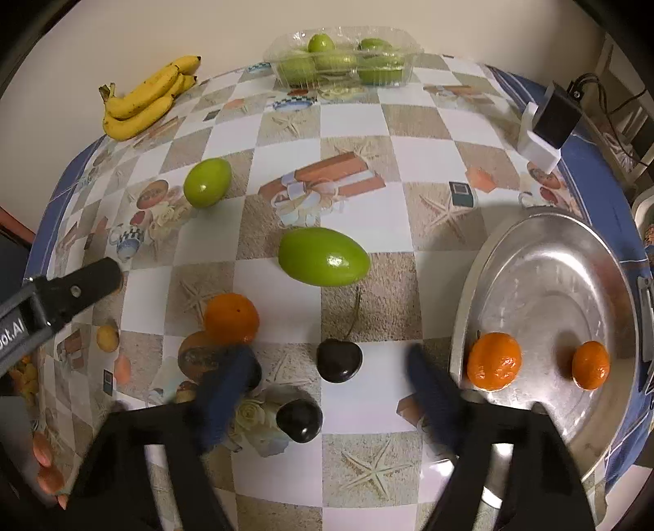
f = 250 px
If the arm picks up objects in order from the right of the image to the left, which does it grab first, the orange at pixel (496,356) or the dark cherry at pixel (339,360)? the orange
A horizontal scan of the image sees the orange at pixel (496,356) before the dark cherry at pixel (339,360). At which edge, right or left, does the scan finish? left
